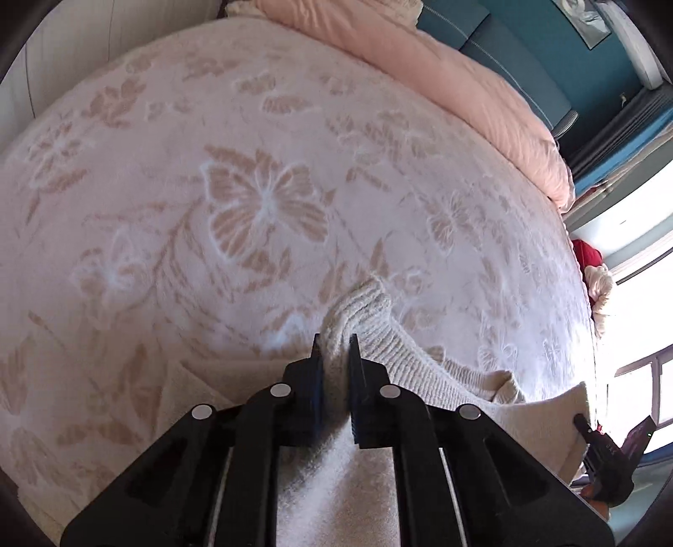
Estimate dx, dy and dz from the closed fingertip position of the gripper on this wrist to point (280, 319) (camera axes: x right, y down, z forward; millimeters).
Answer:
(-41, -2, 58)

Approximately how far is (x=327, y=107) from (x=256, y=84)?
115 mm

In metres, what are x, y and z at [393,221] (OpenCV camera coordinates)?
(0.067, -0.062, 0.291)

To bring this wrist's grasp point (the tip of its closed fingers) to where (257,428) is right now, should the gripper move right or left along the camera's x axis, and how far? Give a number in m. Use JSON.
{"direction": "left", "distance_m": 0.021}

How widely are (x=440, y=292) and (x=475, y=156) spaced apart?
1.710 ft

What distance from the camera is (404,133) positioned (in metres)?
0.416

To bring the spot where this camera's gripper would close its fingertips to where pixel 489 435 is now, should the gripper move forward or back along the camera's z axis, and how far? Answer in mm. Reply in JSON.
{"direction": "back", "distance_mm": 79}

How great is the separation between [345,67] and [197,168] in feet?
1.615

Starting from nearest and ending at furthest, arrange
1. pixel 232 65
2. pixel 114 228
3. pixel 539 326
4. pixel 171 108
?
pixel 114 228, pixel 171 108, pixel 232 65, pixel 539 326

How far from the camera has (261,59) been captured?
33.1cm

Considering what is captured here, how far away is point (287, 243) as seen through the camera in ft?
0.712

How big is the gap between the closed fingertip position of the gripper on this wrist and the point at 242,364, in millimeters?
74

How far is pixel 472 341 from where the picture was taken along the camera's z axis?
27.7cm

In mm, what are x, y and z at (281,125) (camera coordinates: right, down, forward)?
(-65, -182, 274)

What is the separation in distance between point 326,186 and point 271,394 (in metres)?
0.233

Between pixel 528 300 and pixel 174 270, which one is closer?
pixel 174 270

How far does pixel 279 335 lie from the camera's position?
0.183 metres

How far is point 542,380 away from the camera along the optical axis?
0.334 meters

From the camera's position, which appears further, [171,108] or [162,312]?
[171,108]

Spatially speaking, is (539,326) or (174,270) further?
(539,326)

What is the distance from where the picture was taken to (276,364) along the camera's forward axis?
0.172 m

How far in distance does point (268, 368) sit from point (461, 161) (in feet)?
1.850

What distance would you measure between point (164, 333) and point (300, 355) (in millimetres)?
99

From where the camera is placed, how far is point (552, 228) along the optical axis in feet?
2.629

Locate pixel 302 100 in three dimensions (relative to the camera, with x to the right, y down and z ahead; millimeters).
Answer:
(-49, -256, 318)

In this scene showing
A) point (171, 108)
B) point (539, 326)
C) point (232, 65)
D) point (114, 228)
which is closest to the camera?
point (114, 228)

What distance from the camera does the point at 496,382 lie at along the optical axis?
25.6cm
